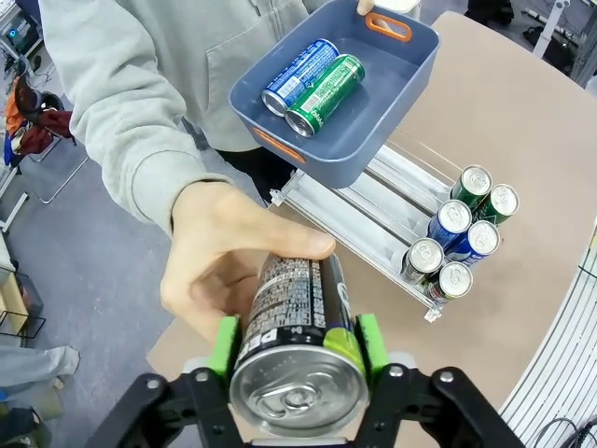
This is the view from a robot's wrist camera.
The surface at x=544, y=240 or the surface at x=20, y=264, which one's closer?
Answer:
The surface at x=544, y=240
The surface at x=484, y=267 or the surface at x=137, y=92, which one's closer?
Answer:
The surface at x=137, y=92
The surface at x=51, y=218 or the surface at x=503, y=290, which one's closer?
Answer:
The surface at x=503, y=290
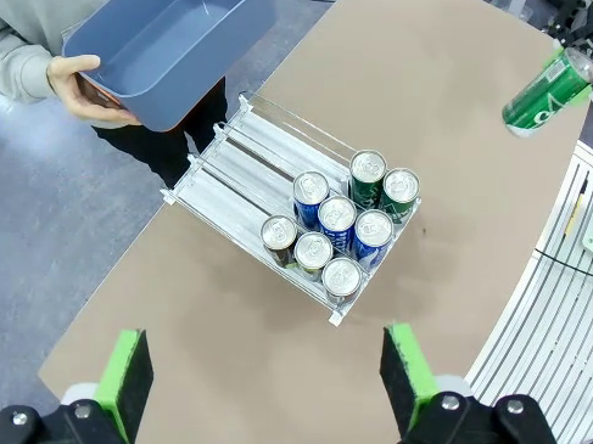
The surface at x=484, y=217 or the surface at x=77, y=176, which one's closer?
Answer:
The surface at x=484, y=217
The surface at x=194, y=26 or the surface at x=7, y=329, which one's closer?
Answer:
The surface at x=194, y=26
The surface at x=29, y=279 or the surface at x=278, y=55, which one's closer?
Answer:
The surface at x=29, y=279
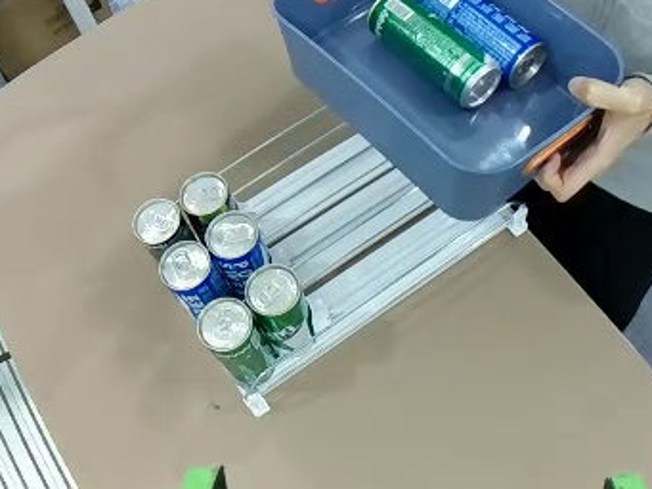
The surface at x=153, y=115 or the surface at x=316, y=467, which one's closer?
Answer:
The surface at x=316, y=467
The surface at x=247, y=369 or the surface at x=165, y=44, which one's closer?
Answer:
The surface at x=247, y=369
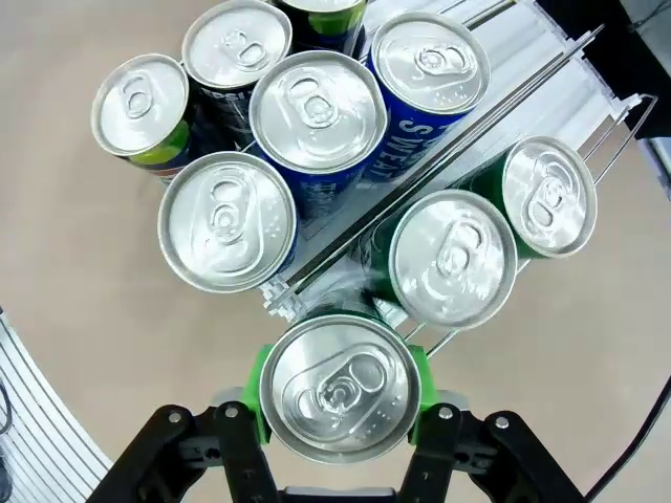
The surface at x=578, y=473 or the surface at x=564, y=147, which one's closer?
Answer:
The surface at x=564, y=147
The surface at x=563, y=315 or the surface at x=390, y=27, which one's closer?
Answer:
The surface at x=390, y=27
